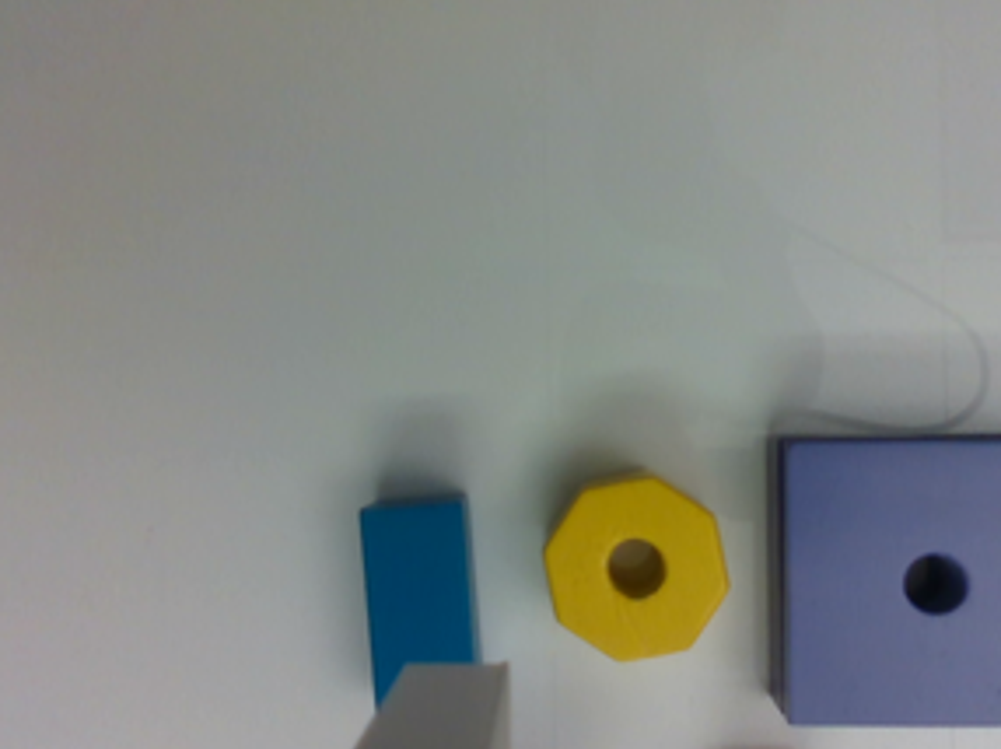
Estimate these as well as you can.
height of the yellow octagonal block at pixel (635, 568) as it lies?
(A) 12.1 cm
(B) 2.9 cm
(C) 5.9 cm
B
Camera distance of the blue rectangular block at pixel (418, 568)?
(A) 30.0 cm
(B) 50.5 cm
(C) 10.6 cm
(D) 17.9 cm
A
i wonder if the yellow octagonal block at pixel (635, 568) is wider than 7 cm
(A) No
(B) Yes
A
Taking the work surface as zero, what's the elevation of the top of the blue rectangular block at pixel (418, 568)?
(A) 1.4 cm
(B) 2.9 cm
B
